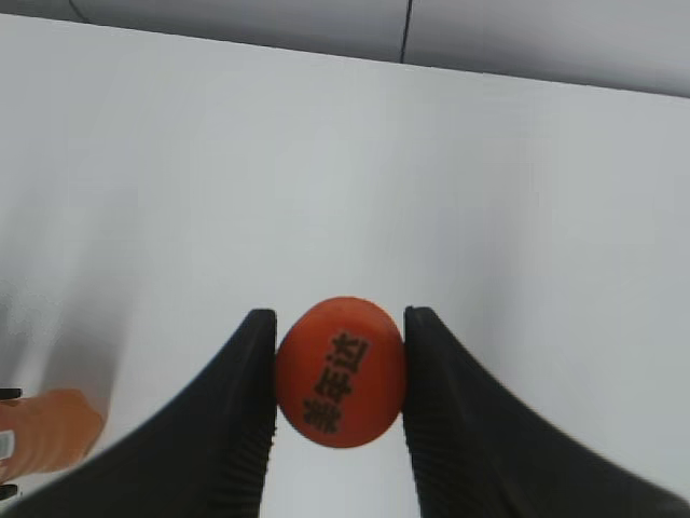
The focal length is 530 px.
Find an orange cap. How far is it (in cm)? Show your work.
Location: (340, 373)
Edge pixels: (340, 297), (340, 448)
Span in the image = 448 - 297 = 151 px
True span ≈ 3.1 cm
Distance = focal length × true span / span in the image = 530 × 3.1 / 151 = 10.9 cm
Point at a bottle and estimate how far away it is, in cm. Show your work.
Location: (49, 432)
Edge pixels: (40, 395), (56, 470)
Span in the image = √((56 - 40)² + (470 - 395)²) = 77 px
True span ≈ 6.0 cm
Distance = focal length × true span / span in the image = 530 × 6.0 / 77 = 41.3 cm
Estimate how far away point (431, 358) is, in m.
0.094
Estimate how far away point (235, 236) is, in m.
0.462
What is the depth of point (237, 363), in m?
0.092
